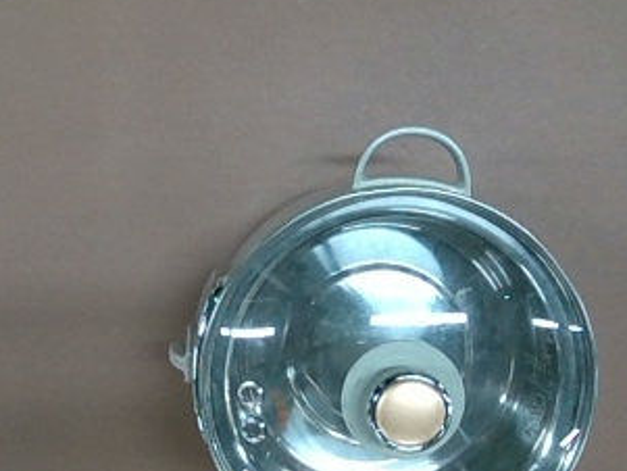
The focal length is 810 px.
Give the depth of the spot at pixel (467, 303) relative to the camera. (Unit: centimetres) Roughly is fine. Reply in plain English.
The distance from the camera to the spot at pixel (467, 303) is 57 cm.

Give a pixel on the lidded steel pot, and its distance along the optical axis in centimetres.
(398, 390), 43 cm

